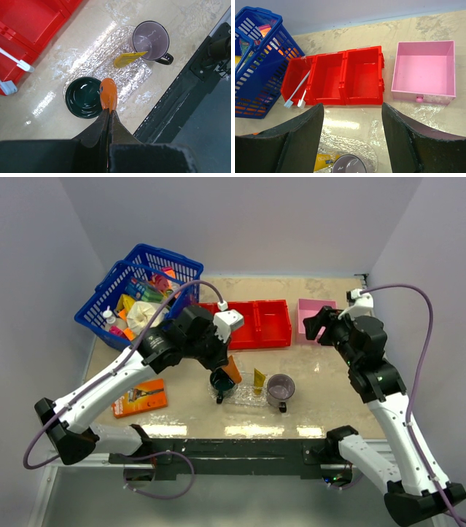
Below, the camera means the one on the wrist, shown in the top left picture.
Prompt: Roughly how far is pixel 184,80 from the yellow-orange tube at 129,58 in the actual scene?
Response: I get 25.1 centimeters.

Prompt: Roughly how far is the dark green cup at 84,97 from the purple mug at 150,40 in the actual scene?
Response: I get 23.2 centimeters.

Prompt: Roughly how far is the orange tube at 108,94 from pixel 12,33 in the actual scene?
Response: I get 24.6 centimeters.

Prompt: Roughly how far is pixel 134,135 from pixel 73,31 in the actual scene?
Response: I get 33.0 centimeters.

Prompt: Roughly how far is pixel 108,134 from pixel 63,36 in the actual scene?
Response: I get 35.0 centimeters.

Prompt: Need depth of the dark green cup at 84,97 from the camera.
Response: About 36.2 centimeters.

